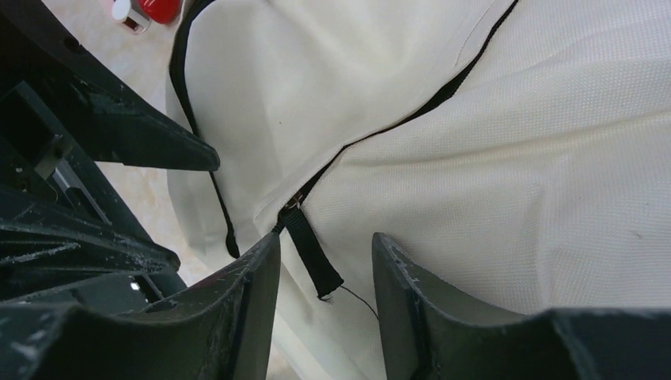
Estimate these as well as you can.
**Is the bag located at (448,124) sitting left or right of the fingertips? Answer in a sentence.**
I'm going with right.

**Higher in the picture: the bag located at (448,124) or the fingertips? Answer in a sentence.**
In the picture, the bag located at (448,124) appears higher than the fingertips.

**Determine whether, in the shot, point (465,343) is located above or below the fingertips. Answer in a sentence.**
In the shot, point (465,343) is below the fingertips.

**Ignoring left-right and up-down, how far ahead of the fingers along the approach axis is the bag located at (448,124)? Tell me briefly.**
Estimated 0.032m.

